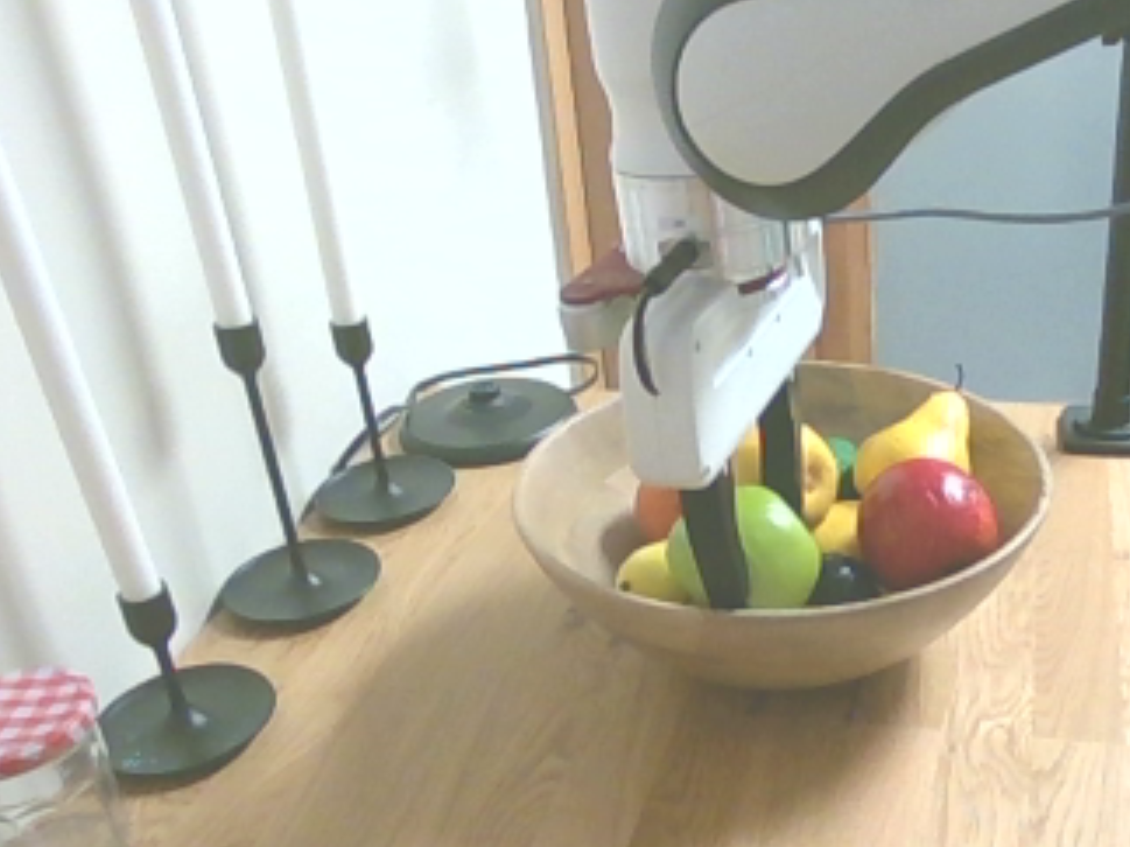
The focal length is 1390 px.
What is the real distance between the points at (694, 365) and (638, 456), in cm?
4.9
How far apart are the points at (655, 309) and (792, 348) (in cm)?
14.1
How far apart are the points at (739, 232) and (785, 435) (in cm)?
15.7
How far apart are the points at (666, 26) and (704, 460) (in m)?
0.187
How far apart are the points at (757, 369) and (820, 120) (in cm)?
20.3
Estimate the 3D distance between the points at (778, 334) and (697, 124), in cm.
21.1
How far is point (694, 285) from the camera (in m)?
0.616
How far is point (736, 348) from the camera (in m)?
0.637
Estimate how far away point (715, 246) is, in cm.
60.8
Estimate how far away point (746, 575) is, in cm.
68.2
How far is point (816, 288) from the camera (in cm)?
73.9
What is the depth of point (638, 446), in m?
0.603
